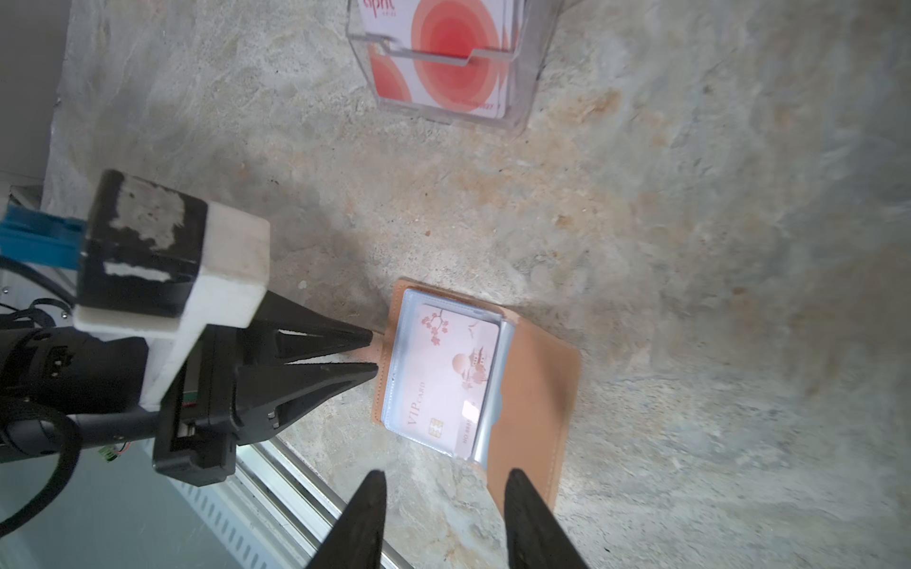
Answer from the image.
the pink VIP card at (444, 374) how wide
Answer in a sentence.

Measured across, the pink VIP card at (444, 374) comes to 6.3 cm.

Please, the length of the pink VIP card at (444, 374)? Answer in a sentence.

The longest side of the pink VIP card at (444, 374) is approximately 9.2 cm.

